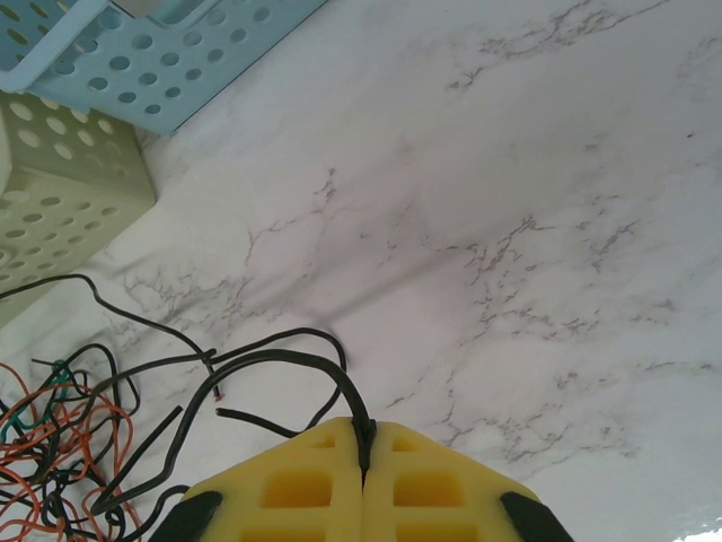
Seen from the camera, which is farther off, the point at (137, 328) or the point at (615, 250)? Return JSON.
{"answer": "point at (137, 328)"}
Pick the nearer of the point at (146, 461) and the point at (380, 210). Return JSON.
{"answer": "point at (380, 210)"}
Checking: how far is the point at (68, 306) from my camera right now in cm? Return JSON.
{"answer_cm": 28.0}
